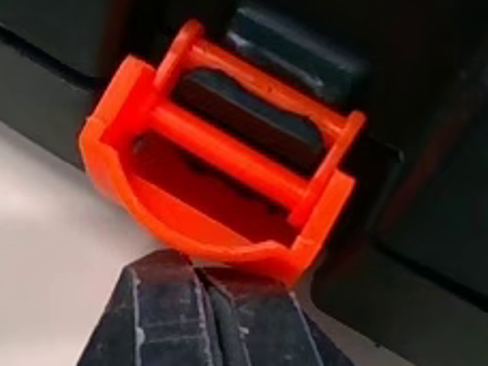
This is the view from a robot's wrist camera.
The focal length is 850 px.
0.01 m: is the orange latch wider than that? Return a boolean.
true
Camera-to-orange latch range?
0.095 m
